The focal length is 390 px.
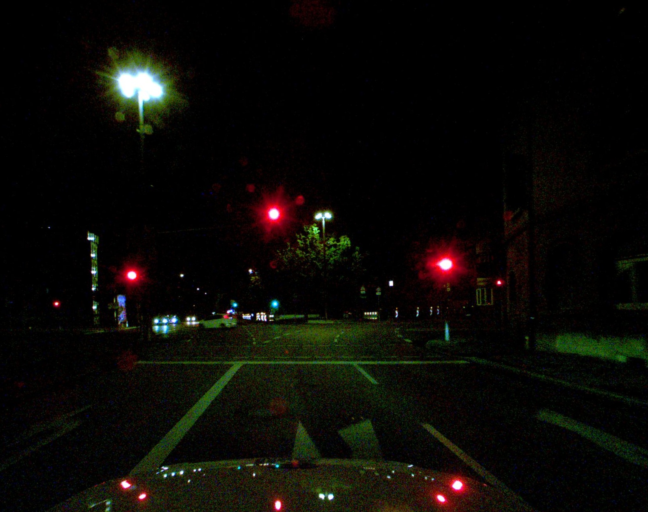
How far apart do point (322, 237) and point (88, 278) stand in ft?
159

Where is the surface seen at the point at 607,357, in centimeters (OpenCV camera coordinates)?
(657, 237, 964)

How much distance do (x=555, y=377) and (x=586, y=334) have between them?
10.8 feet

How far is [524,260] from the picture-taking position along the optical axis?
45.7ft

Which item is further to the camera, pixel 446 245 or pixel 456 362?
pixel 446 245

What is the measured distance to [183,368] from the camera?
10.0 meters

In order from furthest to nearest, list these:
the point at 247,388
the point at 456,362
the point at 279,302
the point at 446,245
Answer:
the point at 279,302, the point at 446,245, the point at 456,362, the point at 247,388

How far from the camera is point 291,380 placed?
322 inches

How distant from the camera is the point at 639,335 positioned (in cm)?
908

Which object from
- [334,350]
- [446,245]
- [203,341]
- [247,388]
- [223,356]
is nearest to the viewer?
[247,388]

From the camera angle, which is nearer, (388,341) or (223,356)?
(223,356)

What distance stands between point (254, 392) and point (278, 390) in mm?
479

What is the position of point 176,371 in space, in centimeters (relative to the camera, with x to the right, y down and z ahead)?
(-386, 293, 942)

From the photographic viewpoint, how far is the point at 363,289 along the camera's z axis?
153ft

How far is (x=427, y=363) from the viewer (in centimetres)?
1075

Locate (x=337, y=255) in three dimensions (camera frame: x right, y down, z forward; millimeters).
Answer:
(1544, -87, 51801)

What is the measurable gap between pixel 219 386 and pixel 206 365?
3.16 meters

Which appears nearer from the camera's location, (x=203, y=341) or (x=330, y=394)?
(x=330, y=394)

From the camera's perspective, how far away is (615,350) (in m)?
9.63

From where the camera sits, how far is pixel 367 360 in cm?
1146

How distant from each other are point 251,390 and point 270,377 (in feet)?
4.42

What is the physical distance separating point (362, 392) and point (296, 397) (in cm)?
125

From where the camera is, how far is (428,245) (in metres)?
17.3
